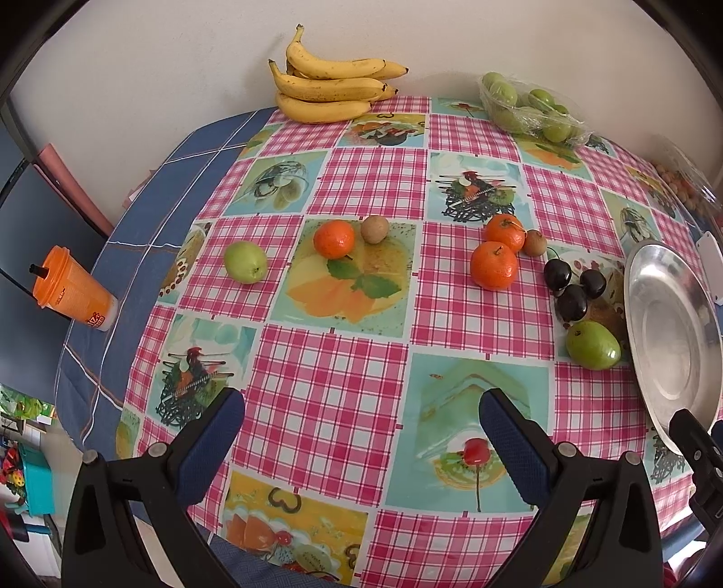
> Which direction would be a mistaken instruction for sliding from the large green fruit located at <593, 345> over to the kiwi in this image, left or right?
Right
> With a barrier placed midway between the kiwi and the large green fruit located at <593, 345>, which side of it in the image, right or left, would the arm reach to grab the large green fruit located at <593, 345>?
Right
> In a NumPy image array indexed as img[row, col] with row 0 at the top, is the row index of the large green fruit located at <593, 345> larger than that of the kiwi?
Yes
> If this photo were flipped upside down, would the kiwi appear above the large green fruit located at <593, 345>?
No
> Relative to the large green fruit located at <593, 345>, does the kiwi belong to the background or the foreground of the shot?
The background
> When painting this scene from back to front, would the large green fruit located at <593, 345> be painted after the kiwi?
Yes
